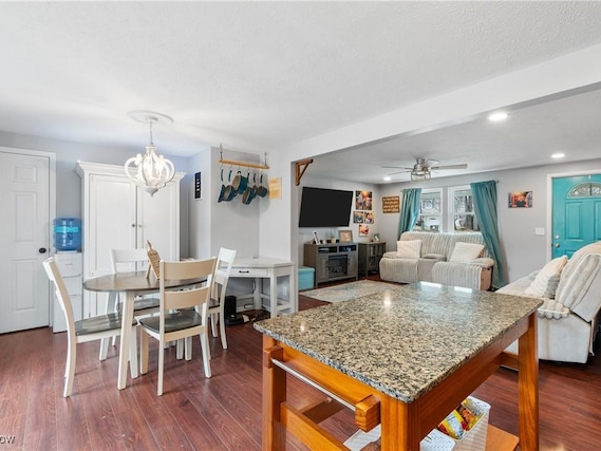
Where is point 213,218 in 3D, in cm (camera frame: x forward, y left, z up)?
(396, 112, 10)

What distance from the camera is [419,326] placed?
46.9 inches

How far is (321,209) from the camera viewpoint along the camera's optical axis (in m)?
6.43

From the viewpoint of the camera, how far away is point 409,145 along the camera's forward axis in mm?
3990

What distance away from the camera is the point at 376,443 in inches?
35.4

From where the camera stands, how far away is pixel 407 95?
95.9 inches

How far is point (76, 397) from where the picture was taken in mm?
2094

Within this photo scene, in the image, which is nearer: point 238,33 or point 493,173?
point 238,33

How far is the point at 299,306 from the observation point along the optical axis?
14.9ft

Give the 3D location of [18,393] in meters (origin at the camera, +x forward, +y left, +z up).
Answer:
(2.13, 1.98, -1.18)

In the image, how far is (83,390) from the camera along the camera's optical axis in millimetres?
2188

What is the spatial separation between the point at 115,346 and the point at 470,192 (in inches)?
256

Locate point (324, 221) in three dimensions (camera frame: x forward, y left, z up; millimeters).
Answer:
(6537, -506, 90)

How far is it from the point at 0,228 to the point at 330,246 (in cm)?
484

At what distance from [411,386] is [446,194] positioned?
6639 millimetres

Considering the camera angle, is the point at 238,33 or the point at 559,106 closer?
the point at 238,33

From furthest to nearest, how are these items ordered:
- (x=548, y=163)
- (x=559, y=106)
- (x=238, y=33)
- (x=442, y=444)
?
1. (x=548, y=163)
2. (x=559, y=106)
3. (x=238, y=33)
4. (x=442, y=444)

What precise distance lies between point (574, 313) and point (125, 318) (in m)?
3.59

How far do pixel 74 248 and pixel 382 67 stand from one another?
372cm

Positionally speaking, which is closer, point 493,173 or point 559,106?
point 559,106

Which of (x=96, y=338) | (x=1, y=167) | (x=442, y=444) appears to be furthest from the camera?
(x=1, y=167)

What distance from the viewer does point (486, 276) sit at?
5.43m

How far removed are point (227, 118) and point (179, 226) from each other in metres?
1.75
